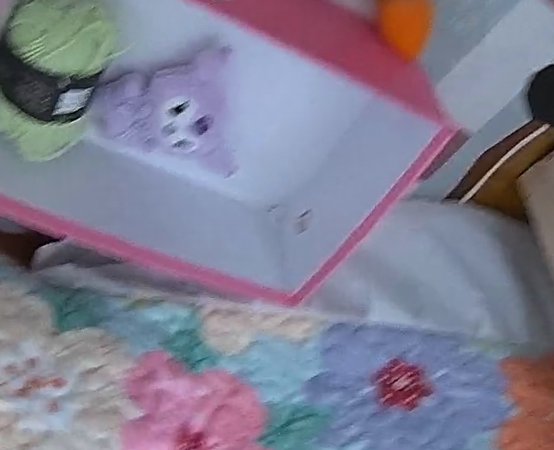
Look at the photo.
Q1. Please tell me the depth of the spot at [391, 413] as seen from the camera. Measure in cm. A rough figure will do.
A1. Approximately 51 cm

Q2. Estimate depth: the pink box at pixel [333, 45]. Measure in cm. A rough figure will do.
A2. Approximately 37 cm

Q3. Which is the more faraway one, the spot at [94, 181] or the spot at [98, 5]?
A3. The spot at [94, 181]

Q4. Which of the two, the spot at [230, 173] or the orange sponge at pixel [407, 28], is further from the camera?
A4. The spot at [230, 173]

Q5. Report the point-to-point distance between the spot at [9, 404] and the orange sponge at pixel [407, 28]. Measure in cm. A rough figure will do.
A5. Approximately 35 cm

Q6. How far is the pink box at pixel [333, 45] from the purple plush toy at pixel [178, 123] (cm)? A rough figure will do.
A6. Approximately 14 cm

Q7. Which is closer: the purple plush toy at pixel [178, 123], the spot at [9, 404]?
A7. The spot at [9, 404]

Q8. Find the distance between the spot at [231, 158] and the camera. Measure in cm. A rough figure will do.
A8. Approximately 50 cm

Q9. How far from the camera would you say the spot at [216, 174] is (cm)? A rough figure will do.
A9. Approximately 51 cm

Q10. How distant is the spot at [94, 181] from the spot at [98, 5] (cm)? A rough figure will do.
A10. Approximately 14 cm

